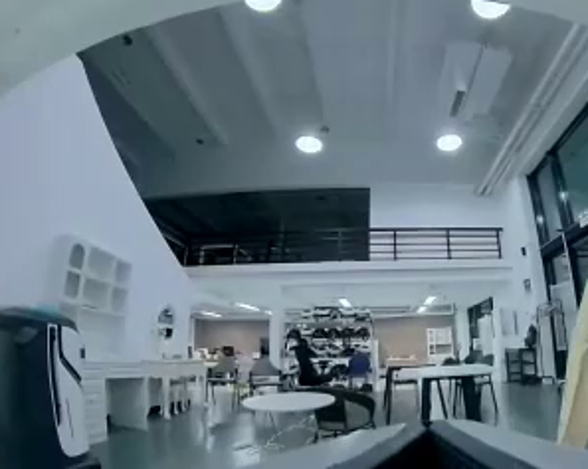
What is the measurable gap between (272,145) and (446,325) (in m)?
7.58

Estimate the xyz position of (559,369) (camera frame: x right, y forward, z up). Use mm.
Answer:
(4670, 3605, -2492)

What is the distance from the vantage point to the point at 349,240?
7.41 metres

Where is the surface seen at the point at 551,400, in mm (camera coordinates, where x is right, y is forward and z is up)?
(3366, 2645, -2338)

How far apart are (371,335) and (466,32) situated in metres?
6.35

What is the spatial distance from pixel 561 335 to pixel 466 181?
450.0 cm

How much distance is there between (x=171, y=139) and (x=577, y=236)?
31.110 ft

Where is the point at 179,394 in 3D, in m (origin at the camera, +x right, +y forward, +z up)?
(-1.897, 4.426, -2.329)

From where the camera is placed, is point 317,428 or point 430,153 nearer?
point 317,428

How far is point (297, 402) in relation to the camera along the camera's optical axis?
4.968ft

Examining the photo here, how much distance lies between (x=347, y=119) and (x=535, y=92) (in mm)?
4245

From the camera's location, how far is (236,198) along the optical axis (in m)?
9.71

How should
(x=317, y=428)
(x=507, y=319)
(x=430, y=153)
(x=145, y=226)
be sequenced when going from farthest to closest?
(x=430, y=153)
(x=507, y=319)
(x=145, y=226)
(x=317, y=428)

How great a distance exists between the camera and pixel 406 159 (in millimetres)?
7205

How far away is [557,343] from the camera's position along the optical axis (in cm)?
379.2

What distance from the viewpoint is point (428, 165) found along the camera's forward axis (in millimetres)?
7025

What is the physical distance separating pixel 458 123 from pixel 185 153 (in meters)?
7.23

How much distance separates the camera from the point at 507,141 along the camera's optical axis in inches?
186.81

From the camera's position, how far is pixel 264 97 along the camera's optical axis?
22.626 feet

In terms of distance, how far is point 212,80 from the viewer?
6681mm

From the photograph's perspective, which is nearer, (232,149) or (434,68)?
(434,68)

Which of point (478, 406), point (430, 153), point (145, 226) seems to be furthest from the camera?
point (430, 153)

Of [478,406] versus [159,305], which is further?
[159,305]
